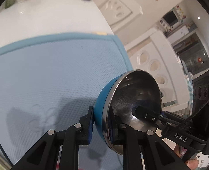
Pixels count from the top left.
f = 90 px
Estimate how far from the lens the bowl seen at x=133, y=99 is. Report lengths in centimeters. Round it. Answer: Depth: 15 cm.
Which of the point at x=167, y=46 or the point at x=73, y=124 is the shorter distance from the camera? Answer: The point at x=73, y=124, by the look of it.
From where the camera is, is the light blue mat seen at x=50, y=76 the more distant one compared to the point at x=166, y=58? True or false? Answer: false
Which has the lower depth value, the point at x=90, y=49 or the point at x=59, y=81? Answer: The point at x=59, y=81, it seems.
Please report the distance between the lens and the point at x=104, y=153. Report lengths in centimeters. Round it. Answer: Its depth is about 19 cm.
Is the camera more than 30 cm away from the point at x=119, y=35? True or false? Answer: true
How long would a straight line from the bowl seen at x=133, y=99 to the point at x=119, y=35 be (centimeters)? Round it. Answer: Roughly 44 cm in a straight line.
